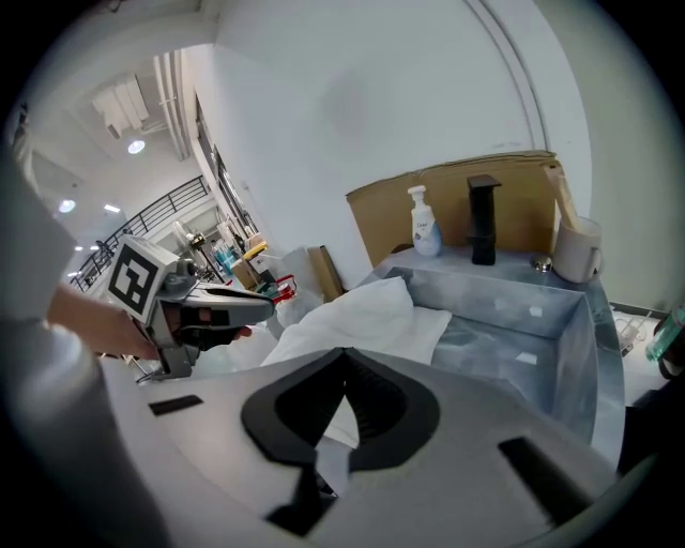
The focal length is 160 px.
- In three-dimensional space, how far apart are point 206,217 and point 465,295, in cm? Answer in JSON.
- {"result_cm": 686.1}
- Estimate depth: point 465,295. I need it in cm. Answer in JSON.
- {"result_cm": 30.3}
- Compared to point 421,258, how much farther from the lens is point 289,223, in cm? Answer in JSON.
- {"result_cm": 73.7}
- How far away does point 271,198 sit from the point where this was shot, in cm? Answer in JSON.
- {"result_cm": 112.5}
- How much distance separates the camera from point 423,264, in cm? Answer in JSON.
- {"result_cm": 36.9}
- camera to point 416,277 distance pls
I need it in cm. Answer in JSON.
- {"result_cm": 37.9}
